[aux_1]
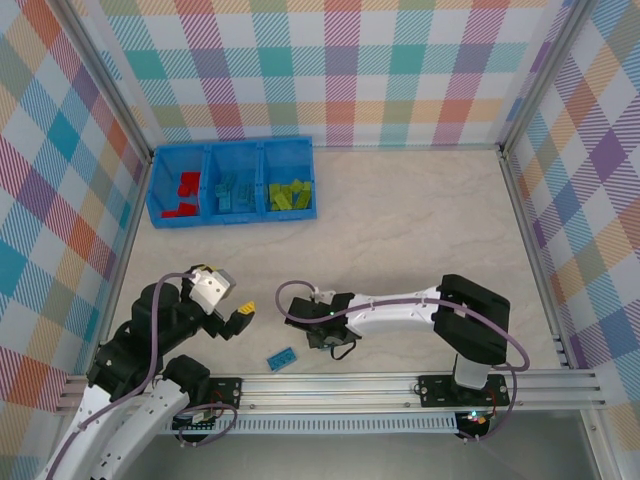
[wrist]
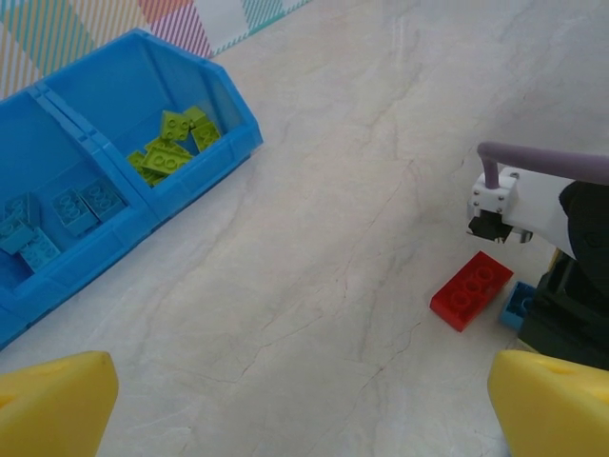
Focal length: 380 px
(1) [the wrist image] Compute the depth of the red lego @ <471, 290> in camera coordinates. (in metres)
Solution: 0.308 m
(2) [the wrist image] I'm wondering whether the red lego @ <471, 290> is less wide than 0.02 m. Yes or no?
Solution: No
